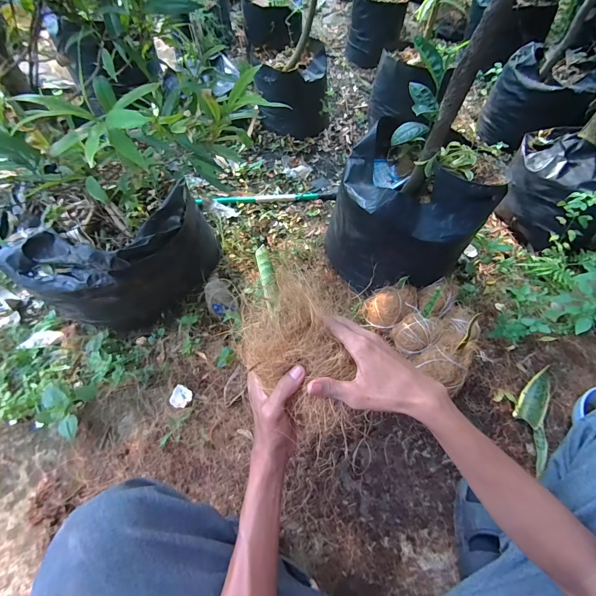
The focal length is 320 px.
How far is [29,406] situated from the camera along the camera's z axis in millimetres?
692

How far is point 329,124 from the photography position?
1255mm

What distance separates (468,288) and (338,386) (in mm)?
654

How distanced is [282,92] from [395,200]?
76.0cm

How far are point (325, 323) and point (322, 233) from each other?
2.039 feet

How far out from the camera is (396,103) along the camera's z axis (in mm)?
1073

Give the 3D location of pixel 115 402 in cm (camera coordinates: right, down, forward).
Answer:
(-36.7, 20.7, 69.8)

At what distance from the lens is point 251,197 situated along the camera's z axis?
3.382 feet

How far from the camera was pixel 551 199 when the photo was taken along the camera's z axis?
30.32 inches

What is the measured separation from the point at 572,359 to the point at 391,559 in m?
0.584

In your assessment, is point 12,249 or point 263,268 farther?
point 12,249

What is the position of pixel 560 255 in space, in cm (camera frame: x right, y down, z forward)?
(69.1, -11.4, 79.0)

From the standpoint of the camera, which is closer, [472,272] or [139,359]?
[139,359]

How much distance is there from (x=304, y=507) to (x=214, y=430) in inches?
8.62

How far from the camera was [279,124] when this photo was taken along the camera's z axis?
3.808 feet

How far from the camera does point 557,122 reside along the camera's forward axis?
0.943 metres

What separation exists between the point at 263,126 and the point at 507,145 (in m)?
0.938

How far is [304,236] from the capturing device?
950 mm

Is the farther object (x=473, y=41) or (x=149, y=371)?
(x=149, y=371)

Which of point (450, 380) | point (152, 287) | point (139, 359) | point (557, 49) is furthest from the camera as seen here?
point (557, 49)

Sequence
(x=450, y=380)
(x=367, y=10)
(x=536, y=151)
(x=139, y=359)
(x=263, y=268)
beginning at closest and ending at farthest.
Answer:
1. (x=263, y=268)
2. (x=450, y=380)
3. (x=139, y=359)
4. (x=536, y=151)
5. (x=367, y=10)

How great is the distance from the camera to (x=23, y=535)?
1.967 ft

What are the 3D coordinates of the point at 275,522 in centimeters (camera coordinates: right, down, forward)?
(-2.0, 21.8, 33.4)
